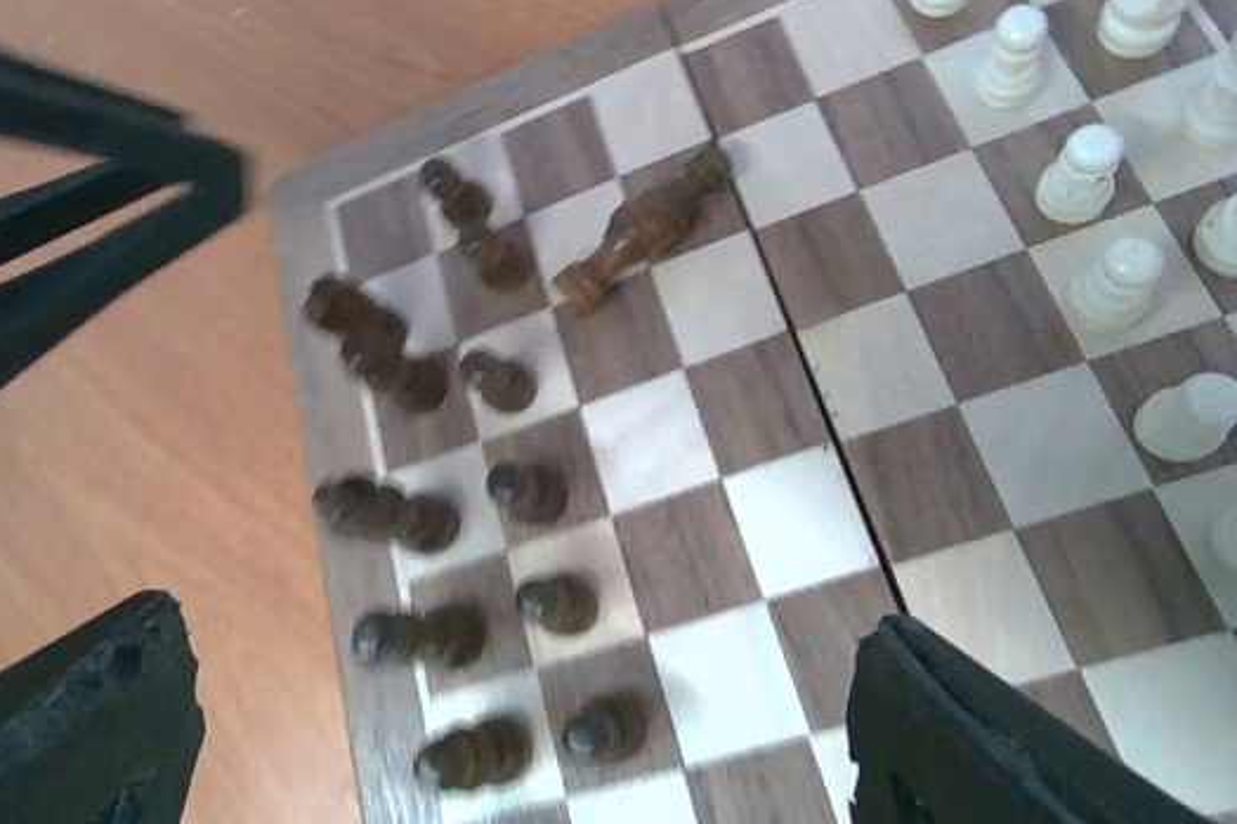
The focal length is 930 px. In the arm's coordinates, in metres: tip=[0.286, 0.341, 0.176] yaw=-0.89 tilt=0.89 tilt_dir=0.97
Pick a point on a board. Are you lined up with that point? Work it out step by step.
Board: pixel (945, 475)
Where the gripper would land if it went straight down: (732, 660)
Offset right in the picture ≈ 0.053 m
Offset up in the picture ≈ 0.040 m
Picture right, in the arm's axes = (cos(yaw), sin(yaw)) = (cos(-0.89), sin(-0.89)) = (0.629, -0.777)
Picture up, in the arm's axes = (-sin(yaw), cos(yaw)) = (0.777, 0.629)
Move = offset right × picture right + offset up × picture up = 0.053 × (0.629, -0.777) + 0.040 × (0.777, 0.629) = (0.064, -0.016) m
Goal = tip + move = (0.286, 0.341) + (0.064, -0.016) = (0.350, 0.325) m
Length of the move = √(0.064² + (-0.016)²) = 0.066 m
Lined up (within 0.02 m)? 0.066 ≥ 0.02, so no
